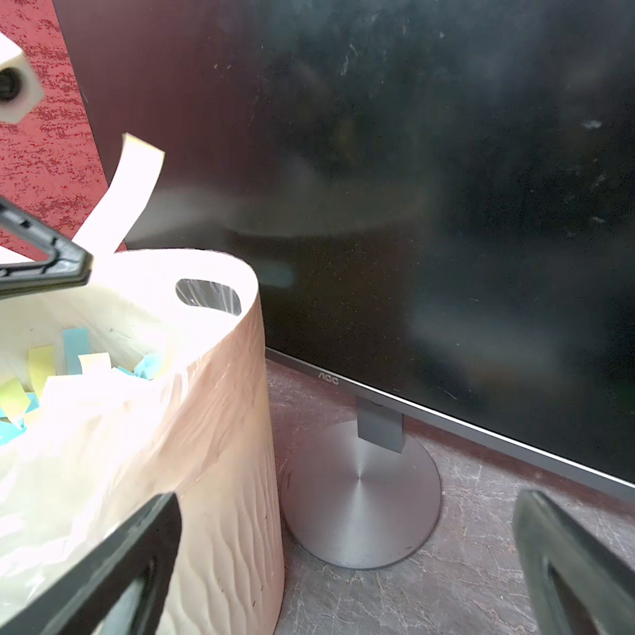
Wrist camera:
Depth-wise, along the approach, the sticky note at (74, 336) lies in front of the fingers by nine inches.
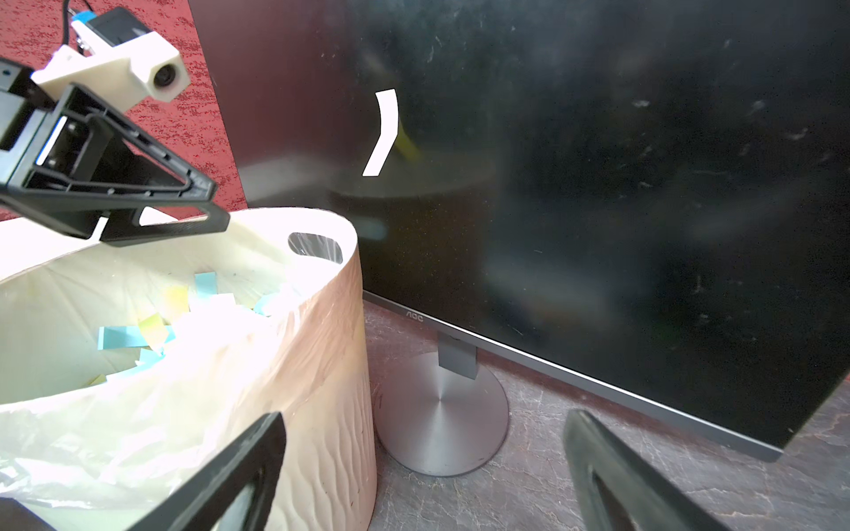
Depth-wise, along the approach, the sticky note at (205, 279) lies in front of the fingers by nine inches.
